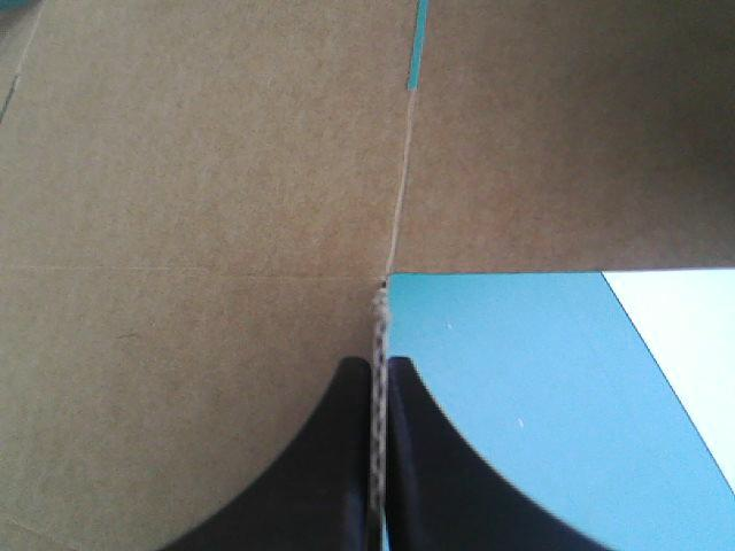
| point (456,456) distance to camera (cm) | 8.1 |
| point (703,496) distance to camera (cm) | 46.7 |
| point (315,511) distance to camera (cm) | 6.7 |
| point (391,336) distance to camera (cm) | 44.4 |
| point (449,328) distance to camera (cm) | 46.2 |
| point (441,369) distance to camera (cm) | 44.5 |
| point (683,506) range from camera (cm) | 45.8 |
